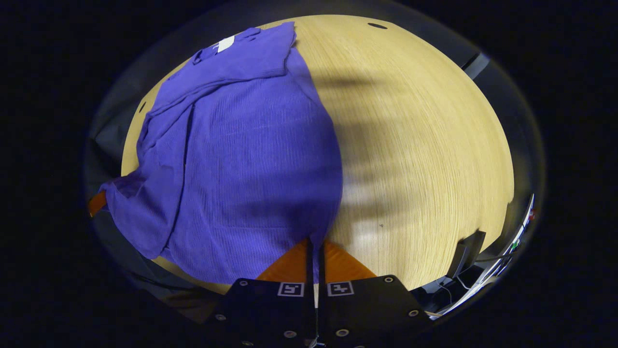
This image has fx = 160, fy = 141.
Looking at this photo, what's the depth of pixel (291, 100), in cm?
about 13.5 cm

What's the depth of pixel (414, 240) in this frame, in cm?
about 12.3 cm

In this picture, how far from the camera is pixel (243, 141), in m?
about 0.135 m

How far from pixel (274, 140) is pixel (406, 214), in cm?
about 14.9 cm

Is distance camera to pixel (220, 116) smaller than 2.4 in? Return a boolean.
false

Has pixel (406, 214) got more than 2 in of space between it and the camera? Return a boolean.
true

